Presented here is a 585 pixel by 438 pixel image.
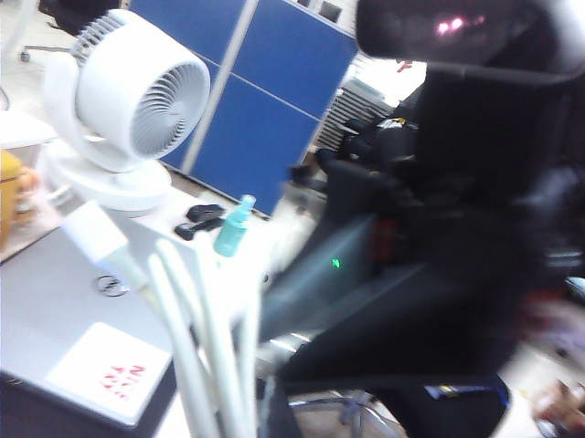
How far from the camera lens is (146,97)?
631mm

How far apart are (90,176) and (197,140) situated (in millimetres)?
2012

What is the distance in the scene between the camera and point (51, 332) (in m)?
0.453

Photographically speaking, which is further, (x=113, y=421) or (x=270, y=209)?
(x=270, y=209)

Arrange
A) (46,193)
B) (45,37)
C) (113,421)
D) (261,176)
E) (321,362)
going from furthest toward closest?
(45,37) → (261,176) → (46,193) → (113,421) → (321,362)

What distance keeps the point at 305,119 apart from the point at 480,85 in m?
2.417

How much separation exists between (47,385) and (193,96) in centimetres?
49.9

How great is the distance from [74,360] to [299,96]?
220.5cm

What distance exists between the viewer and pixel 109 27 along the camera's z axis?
2.056 ft

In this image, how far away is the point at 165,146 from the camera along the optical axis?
750 mm

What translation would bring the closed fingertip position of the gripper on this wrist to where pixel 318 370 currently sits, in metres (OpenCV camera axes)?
(0.014, 0.001, 0.012)

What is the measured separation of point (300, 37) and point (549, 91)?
2.413 meters

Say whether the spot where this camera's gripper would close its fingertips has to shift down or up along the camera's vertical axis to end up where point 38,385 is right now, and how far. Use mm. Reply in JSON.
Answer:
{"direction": "down", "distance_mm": 122}

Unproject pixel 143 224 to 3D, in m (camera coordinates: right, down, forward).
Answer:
(-0.264, 0.008, 0.701)

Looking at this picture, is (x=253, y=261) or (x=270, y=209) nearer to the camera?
(x=253, y=261)

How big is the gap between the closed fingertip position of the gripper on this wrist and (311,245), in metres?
0.054

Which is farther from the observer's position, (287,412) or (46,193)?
(46,193)

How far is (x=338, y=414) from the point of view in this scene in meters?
1.507

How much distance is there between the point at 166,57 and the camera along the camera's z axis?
2.055 feet

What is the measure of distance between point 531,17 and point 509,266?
6.7 centimetres

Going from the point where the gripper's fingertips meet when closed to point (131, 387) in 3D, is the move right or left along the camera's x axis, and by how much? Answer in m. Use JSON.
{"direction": "left", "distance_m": 0.169}

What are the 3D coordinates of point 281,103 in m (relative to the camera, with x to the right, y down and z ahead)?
(-0.116, -0.699, 2.480)

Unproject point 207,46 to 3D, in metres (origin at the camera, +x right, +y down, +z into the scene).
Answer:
(-0.539, -1.013, 2.431)

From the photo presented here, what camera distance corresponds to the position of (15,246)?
0.551 meters

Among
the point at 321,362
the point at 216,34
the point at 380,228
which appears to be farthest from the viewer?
the point at 216,34

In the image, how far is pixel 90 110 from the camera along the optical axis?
2.080ft

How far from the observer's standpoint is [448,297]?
0.117 m
